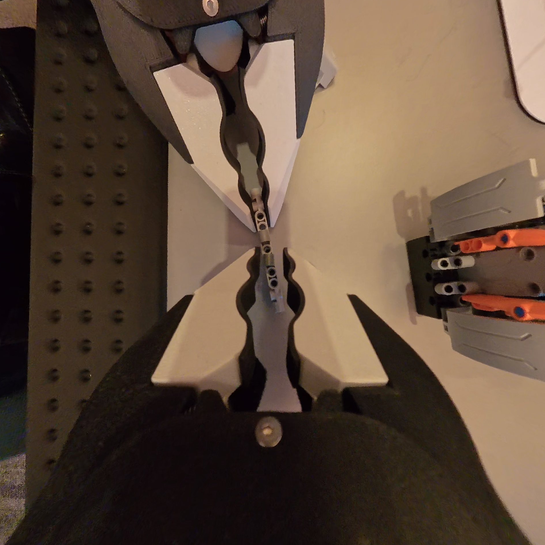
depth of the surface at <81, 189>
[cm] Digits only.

17.2

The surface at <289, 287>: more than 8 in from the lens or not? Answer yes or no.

No

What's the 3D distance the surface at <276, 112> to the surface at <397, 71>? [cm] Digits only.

14.0

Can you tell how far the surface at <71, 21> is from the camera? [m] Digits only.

0.174

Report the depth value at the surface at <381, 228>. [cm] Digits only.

18.1

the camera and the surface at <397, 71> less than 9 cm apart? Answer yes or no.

No

